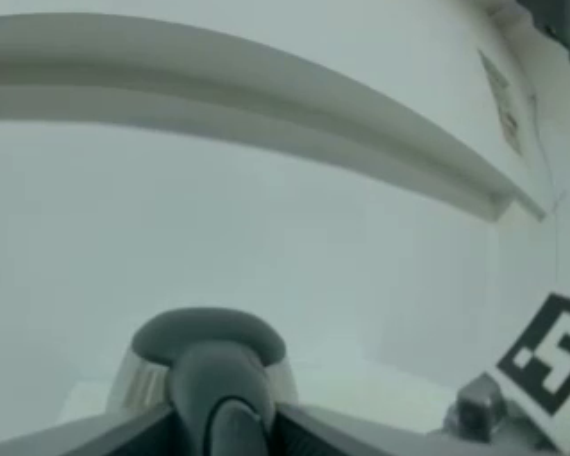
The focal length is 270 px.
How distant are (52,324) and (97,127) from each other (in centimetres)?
40.6

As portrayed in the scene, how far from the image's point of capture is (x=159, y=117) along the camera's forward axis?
51.1 cm

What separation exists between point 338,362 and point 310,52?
731 millimetres

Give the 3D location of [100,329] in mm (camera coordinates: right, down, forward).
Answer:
(-352, 191, 412)

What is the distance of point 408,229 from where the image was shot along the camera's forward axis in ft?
2.729

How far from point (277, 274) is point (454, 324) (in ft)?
2.660

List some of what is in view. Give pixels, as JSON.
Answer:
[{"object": "kettle", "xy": [199, 346]}]

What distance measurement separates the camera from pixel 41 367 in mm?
340

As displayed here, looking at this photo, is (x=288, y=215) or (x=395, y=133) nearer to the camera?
(x=288, y=215)

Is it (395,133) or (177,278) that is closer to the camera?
(177,278)

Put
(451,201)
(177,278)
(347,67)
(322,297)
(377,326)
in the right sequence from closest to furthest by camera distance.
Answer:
(177,278)
(347,67)
(322,297)
(377,326)
(451,201)

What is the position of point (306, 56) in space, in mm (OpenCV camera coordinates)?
(54, -337, 515)

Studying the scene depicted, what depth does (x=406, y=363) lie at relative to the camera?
82.6cm

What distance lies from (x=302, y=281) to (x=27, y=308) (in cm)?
60.2

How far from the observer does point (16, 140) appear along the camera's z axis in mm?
363

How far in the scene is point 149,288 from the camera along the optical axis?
1.537ft

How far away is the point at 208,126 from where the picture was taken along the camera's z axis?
1.836ft

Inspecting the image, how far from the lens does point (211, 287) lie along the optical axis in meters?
0.531
